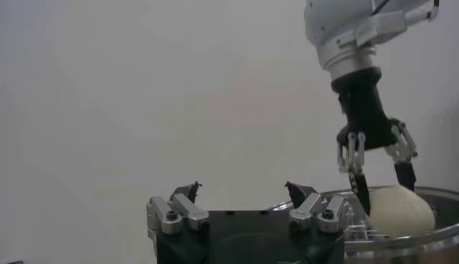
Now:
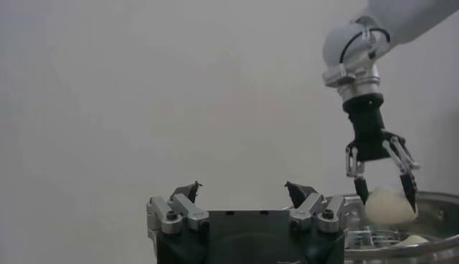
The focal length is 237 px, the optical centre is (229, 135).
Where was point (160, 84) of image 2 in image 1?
[158, 79]
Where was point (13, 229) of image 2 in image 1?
[12, 223]
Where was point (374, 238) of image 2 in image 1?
[368, 232]
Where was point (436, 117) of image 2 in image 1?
[433, 114]
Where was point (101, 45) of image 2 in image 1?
[99, 39]
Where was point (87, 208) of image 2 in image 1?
[86, 202]
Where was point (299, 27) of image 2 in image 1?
[298, 23]
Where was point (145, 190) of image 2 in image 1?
[143, 184]
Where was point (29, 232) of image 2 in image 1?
[29, 225]
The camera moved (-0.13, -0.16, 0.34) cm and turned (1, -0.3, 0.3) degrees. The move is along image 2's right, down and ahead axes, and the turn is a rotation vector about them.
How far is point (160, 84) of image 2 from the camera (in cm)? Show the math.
Match in image 1: (158, 79)
Lens distortion: small
Corrected for the turn = (158, 79) rotated by (-1, 0.3, -0.3) degrees = (159, 84)
Parallax in x = 159 - 160 = -1 px, too small to triangulate
Depth ~ 65.0 cm
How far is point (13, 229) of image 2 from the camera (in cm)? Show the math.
Match in image 1: (12, 223)
Lens distortion: small
Corrected for the turn = (12, 223) rotated by (-1, 0.3, -0.3) degrees = (13, 228)
Parallax in y = 228 - 229 = -1 px, too small to triangulate
Depth ~ 56.5 cm
